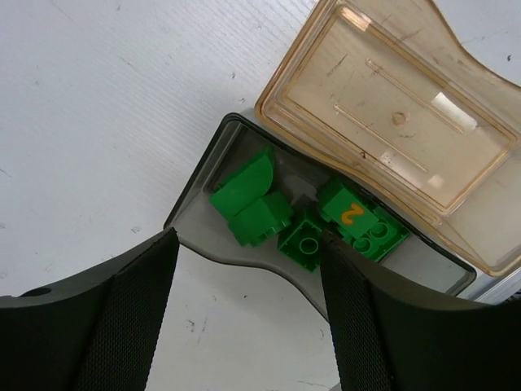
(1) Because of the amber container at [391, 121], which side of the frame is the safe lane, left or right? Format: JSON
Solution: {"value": "left"}
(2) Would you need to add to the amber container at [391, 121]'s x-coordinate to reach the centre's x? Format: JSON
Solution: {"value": "no"}
